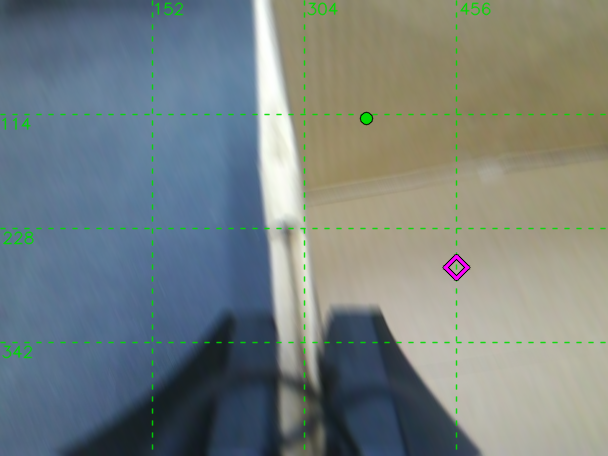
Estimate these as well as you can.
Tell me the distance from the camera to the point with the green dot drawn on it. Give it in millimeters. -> 309 mm
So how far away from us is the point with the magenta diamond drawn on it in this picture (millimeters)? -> 327 mm
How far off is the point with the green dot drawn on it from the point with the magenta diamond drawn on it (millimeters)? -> 121 mm
